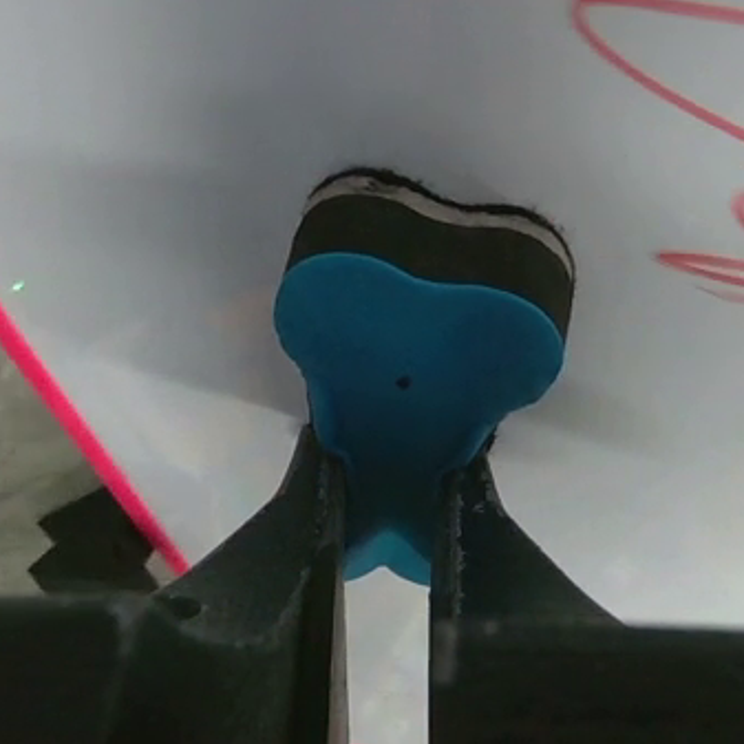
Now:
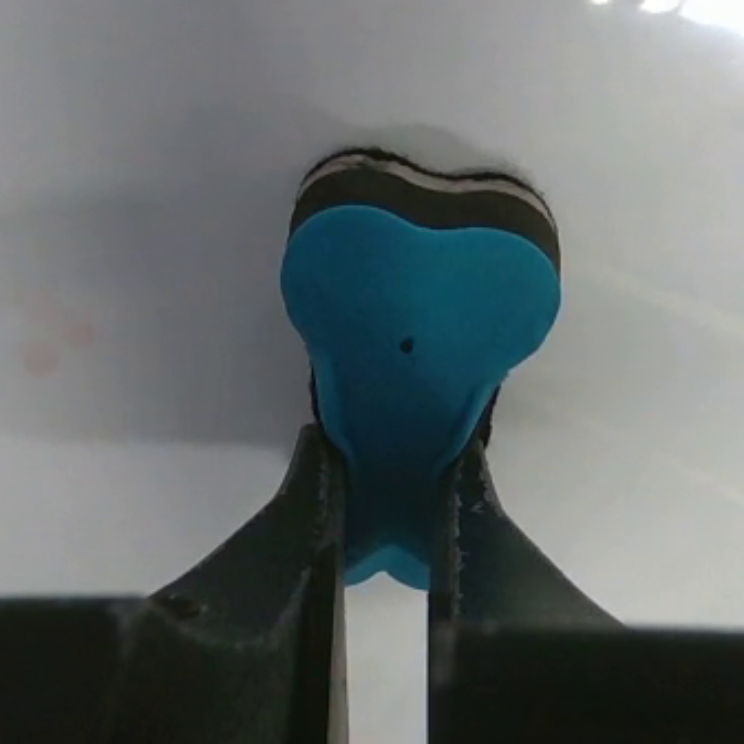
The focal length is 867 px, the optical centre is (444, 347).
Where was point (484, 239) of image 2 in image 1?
moved
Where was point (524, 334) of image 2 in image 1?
moved
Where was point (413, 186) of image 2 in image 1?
moved
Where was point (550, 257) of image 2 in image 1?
moved
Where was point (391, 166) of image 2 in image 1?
moved
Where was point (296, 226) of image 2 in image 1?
moved
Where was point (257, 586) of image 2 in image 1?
on the gripper
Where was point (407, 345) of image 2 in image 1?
moved
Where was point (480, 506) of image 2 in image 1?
on the gripper
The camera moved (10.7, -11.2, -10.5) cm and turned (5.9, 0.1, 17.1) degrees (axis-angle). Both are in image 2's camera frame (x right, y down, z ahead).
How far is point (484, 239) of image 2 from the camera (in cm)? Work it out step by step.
In image 1: it moved, so can't triangulate
Depth ≈ 11.3 cm
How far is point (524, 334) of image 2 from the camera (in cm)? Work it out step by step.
In image 1: it moved, so can't triangulate
Depth ≈ 11.8 cm
